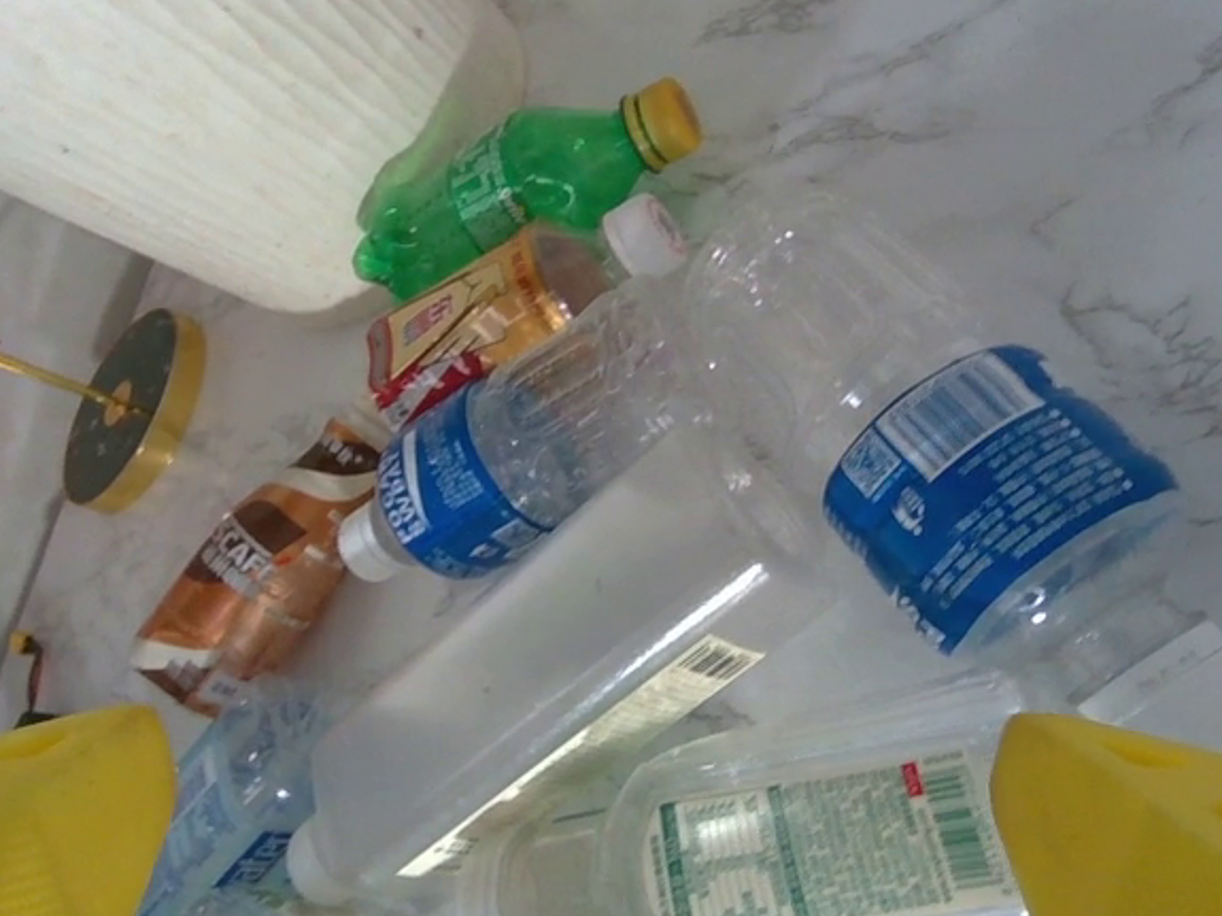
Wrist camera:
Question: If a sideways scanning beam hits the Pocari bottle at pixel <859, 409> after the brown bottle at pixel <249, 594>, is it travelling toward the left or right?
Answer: right

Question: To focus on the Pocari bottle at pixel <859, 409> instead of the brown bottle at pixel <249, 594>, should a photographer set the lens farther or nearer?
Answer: nearer

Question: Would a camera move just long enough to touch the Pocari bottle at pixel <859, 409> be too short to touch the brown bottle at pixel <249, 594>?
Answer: yes

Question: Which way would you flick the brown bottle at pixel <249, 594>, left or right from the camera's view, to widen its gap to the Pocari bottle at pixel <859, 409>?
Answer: left

